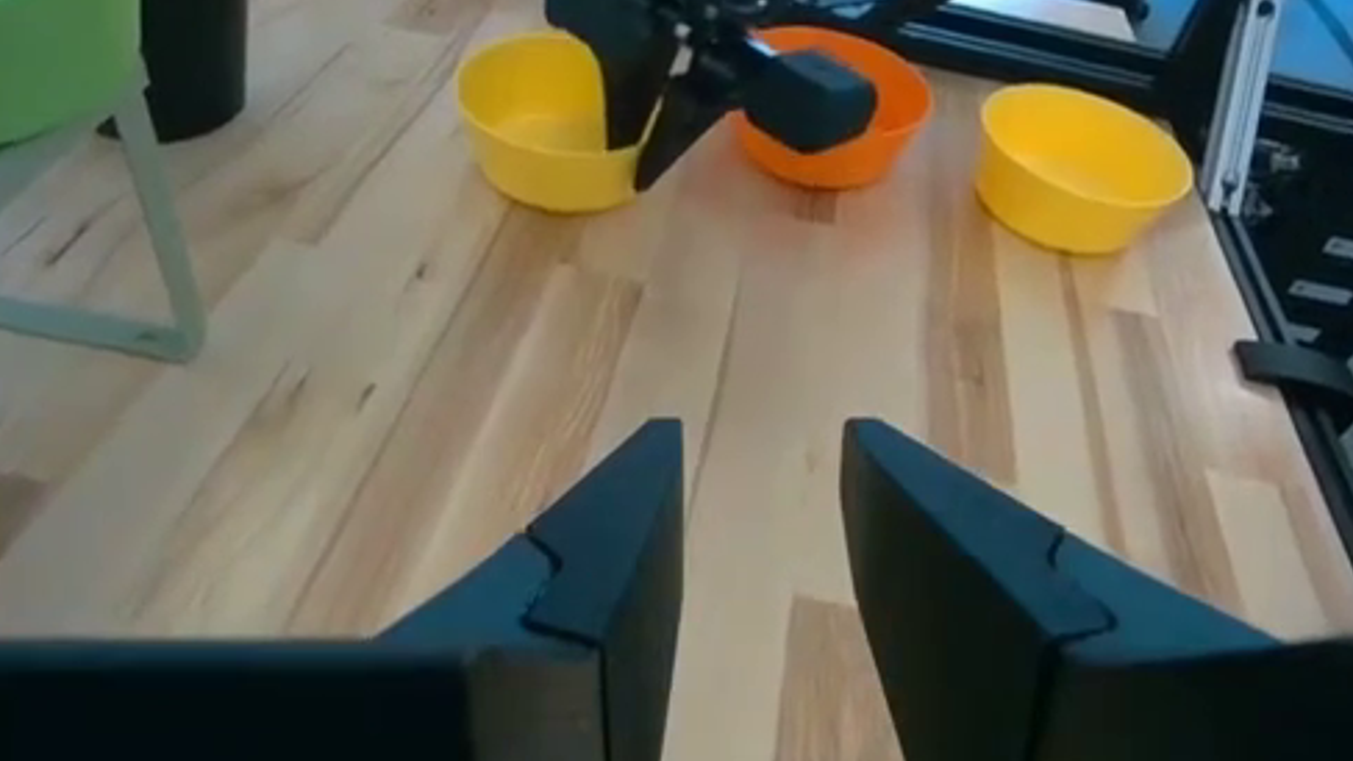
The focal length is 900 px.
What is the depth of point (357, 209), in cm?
45.0
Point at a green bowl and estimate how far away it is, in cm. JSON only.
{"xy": [18, 68], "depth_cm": 22.0}
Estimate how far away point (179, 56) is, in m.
0.43
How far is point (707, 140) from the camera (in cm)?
53.9
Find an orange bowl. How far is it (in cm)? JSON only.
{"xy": [898, 120], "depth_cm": 54.0}
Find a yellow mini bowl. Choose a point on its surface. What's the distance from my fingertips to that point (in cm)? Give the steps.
Where the fingertips would meet: pixel (770, 467), depth ≈ 11.0 cm
Yellow mini bowl: pixel (1129, 179), depth ≈ 53.1 cm
Ahead = object depth − fingertip depth = 53.1 − 11.0 = 42.1 cm
Right of the fingertips ≈ 25.2 cm
Down from the fingertips ≈ -9.7 cm
Distance = √(ahead² + right² + down²) = √(42.1² + 25.2² + (-9.7)²) = 50.0 cm
